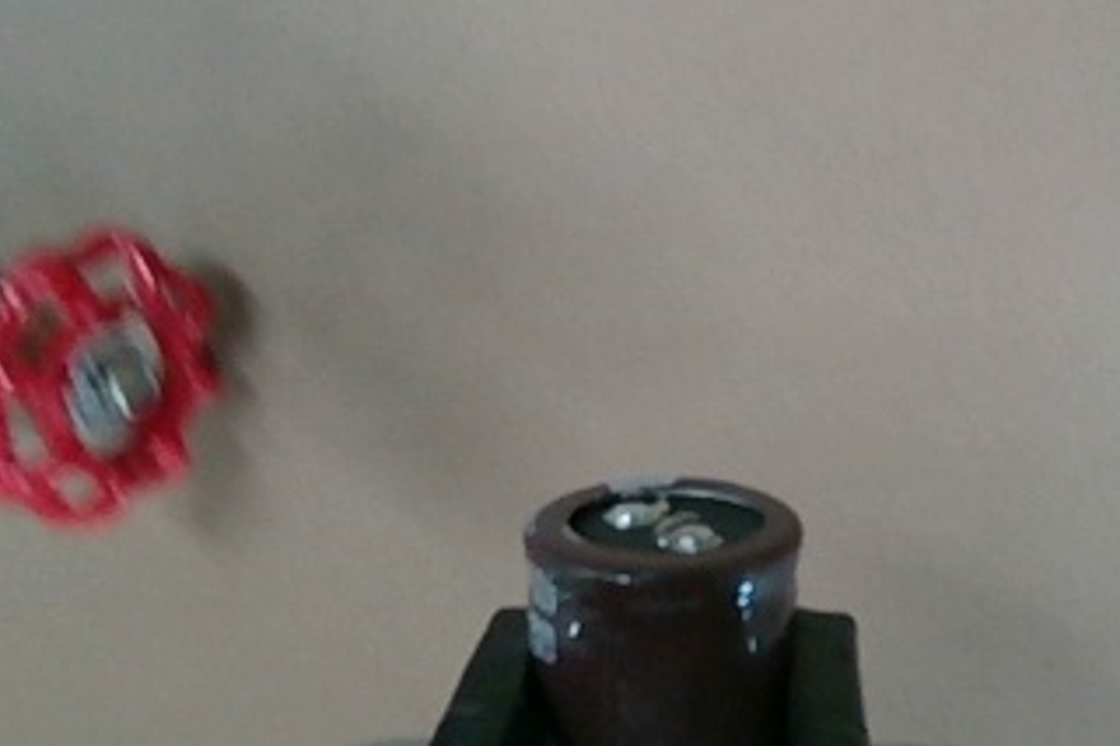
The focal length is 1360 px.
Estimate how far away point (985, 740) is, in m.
0.26
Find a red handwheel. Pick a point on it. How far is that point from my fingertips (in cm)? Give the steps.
Where the fingertips would meet: pixel (668, 738), depth ≈ 16.4 cm
Red handwheel: pixel (85, 383), depth ≈ 22.7 cm
Ahead = object depth - fingertip depth = 22.7 - 16.4 = 6.3 cm
Right of the fingertips ≈ -10.2 cm
Down from the fingertips ≈ -3.6 cm
Distance = √(ahead² + right² + down²) = √(6.3² + (-10.2)² + (-3.6)²) = 12.5 cm
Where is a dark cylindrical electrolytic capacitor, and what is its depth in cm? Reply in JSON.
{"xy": [659, 579], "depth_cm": 13.7}
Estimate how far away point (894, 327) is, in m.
0.26
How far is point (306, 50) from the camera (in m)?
0.26
